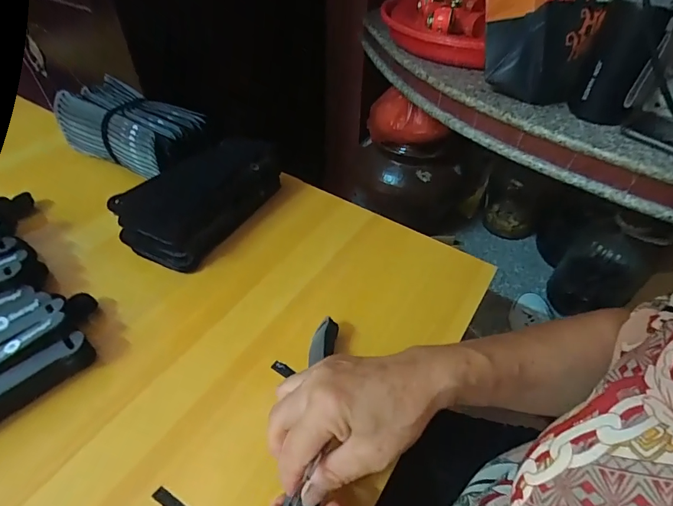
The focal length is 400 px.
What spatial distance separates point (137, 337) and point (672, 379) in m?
0.42

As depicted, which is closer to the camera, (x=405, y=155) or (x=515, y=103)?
(x=515, y=103)

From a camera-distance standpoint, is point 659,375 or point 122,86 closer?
point 659,375

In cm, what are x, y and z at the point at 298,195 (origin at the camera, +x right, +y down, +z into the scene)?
(-5.3, -8.0, 56.2)

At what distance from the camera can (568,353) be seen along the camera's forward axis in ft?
1.00

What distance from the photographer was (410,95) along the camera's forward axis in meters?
0.76

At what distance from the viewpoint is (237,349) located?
0.41 meters

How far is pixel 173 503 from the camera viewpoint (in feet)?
1.00

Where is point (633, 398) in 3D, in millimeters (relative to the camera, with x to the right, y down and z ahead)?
(147, 72, 199)

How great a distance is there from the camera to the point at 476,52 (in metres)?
0.66

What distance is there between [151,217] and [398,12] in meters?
0.57

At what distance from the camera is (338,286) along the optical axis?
479 mm

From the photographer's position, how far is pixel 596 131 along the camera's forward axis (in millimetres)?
559

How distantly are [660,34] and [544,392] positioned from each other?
471 mm

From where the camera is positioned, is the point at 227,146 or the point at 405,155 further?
the point at 405,155

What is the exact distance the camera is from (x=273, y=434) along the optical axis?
0.889ft

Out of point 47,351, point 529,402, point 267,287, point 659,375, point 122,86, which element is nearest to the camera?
point 659,375

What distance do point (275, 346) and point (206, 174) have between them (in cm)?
22.8

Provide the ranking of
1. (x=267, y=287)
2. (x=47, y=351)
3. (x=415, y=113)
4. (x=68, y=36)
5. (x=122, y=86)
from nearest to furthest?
(x=47, y=351), (x=267, y=287), (x=122, y=86), (x=68, y=36), (x=415, y=113)

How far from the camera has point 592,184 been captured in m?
0.55

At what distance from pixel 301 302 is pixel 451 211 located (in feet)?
2.63

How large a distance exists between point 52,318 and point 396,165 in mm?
806

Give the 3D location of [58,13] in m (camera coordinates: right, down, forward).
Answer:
(-0.435, -0.374, 0.632)
